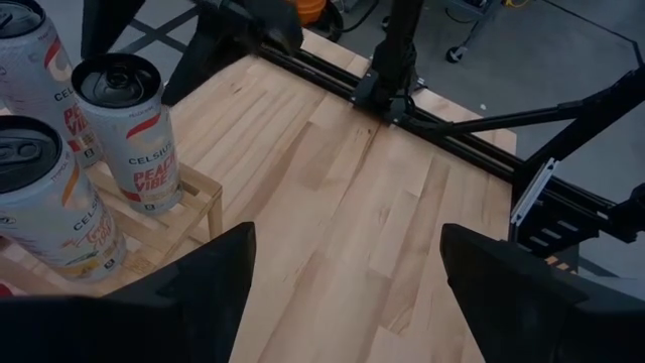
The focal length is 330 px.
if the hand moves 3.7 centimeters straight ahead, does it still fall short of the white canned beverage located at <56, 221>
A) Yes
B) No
A
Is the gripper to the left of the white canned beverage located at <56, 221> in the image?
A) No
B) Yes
A
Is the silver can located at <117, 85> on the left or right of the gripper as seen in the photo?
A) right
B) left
B
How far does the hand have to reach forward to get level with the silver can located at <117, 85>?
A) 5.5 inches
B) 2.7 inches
A
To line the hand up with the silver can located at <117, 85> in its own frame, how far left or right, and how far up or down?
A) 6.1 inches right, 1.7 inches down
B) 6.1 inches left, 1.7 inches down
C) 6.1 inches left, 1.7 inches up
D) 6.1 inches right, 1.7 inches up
C
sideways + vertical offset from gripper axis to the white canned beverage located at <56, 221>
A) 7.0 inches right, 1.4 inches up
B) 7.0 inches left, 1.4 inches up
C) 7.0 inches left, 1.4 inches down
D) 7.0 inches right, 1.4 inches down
C
